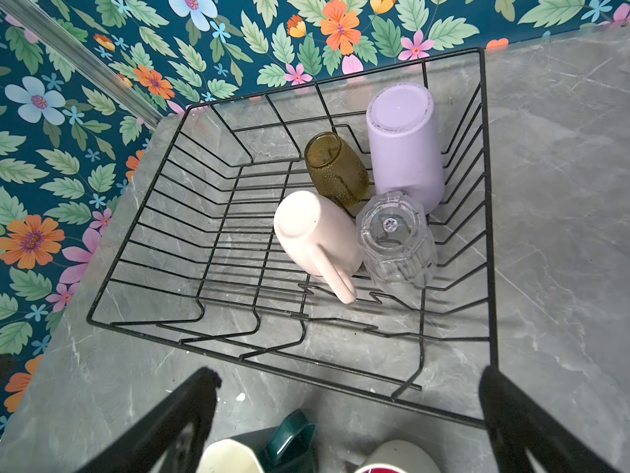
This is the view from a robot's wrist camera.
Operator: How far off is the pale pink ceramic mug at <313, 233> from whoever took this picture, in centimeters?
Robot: 25.0 centimeters
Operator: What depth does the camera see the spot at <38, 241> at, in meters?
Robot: 0.638 meters
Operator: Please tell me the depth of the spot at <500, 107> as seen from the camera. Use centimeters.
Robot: 34.5 centimeters
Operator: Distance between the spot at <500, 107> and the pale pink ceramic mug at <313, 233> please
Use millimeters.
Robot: 329 millimeters
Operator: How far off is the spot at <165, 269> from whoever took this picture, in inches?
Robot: 20.7 inches
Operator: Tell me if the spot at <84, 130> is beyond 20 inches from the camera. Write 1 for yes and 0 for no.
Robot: 1
